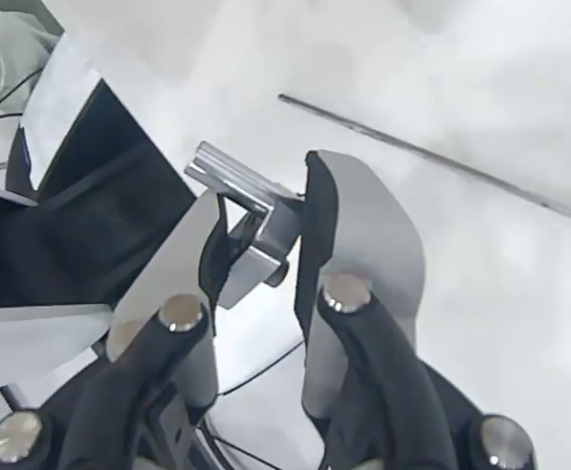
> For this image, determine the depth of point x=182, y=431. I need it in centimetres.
Roughly 8.5 centimetres.
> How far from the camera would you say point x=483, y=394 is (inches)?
The depth is 9.2 inches.
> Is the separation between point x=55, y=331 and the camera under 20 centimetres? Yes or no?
No.
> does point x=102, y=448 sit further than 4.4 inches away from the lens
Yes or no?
No.
